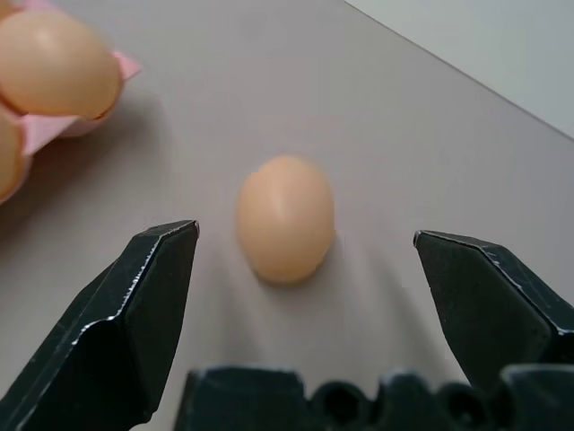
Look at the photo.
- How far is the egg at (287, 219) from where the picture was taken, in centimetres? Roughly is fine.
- 13 cm
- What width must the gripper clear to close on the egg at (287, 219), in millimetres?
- 39 mm
